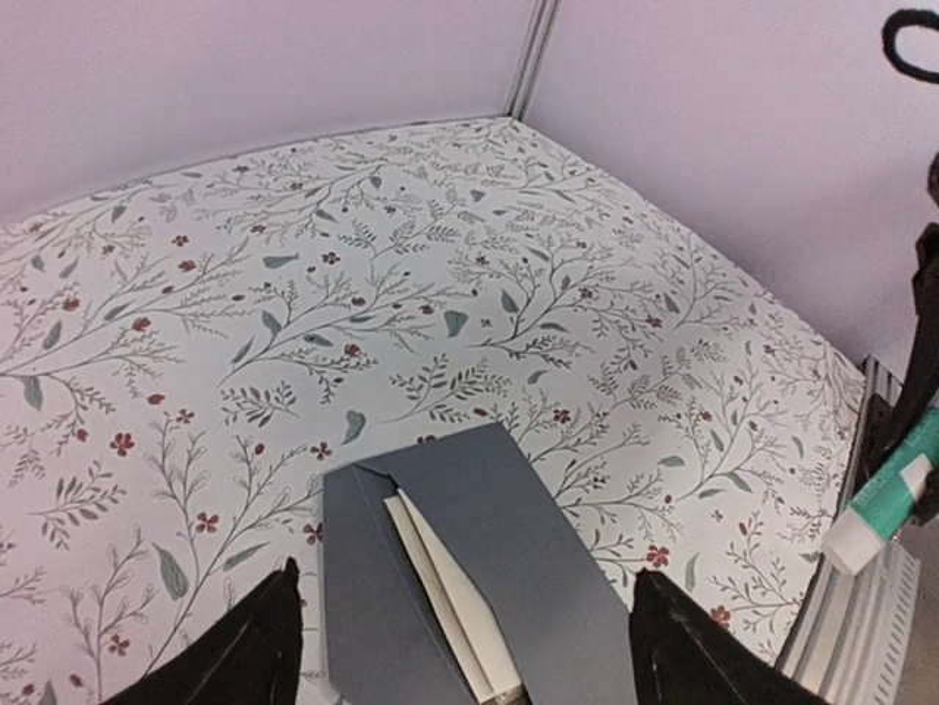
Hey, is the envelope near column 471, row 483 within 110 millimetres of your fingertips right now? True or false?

false

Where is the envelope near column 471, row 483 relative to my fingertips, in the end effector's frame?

right by 3 millimetres; down by 114 millimetres; forward by 167 millimetres

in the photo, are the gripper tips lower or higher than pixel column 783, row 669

higher

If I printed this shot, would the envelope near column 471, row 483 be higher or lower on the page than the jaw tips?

higher

